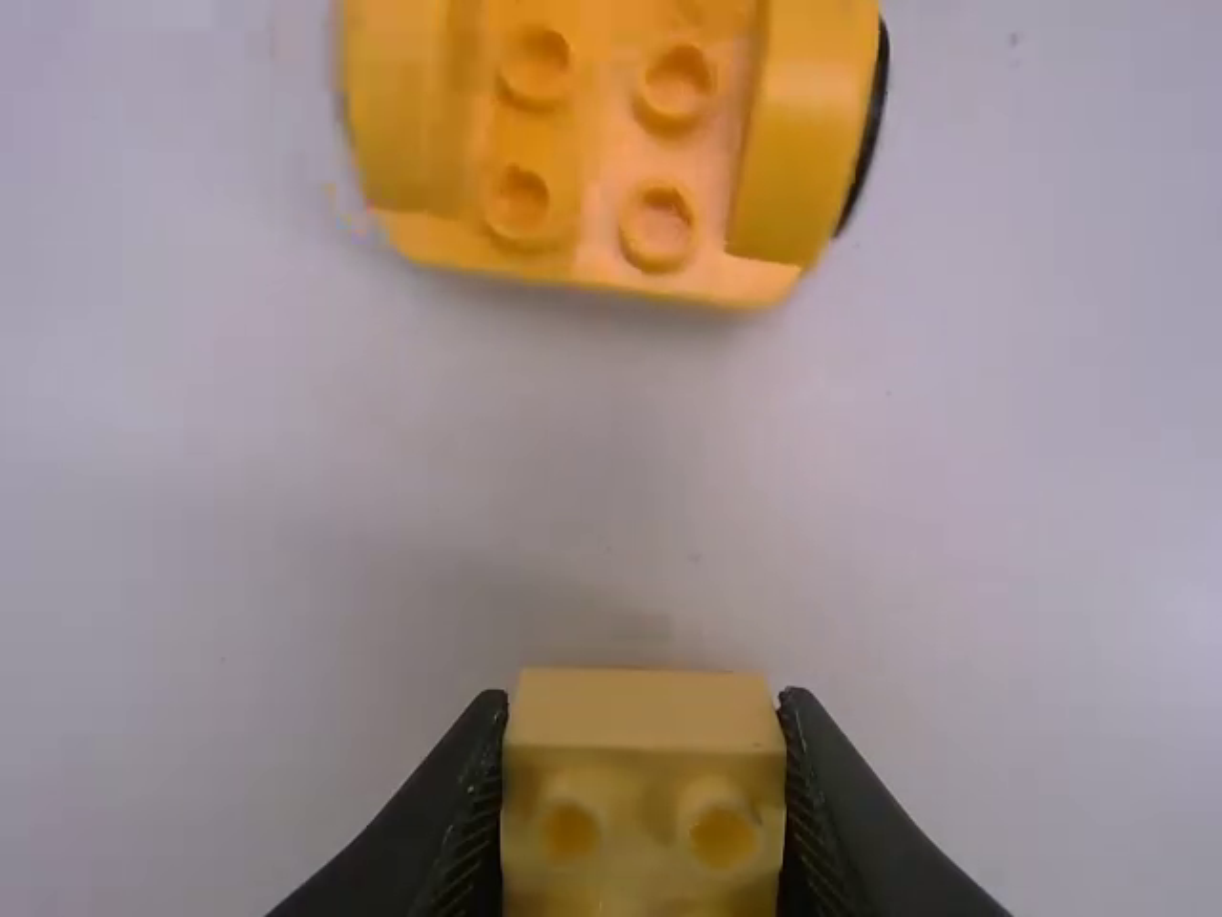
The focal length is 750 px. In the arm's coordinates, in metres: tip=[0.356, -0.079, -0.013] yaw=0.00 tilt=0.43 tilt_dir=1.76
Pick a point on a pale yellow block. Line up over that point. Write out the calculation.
Pale yellow block: at (642, 765)
Where the gripper would land: (631, 736)
Error right in the picture ~ 0.002 m
Error up in the picture ~ 0.001 m
Picture right, in the arm's axes = (cos(yaw), sin(yaw)) = (cos(0.00), sin(0.00)) = (1.000, 0.000)
Picture up, in the arm's axes = (-sin(yaw), cos(yaw)) = (0.000, 1.000)
Move = error right * picture right + error up * picture up = 0.002 * (1.000, 0.000) + 0.001 * (0.000, 1.000) = (0.002, 0.001) m
Target = tip + move = (0.356, -0.079) + (0.002, 0.001) = (0.358, -0.078) m
Length of the move = sqrt(0.002**2 + 0.001**2) = 0.002 m
Lined up to begin with (within 0.02 m)? 0.002 < 0.02, so yes
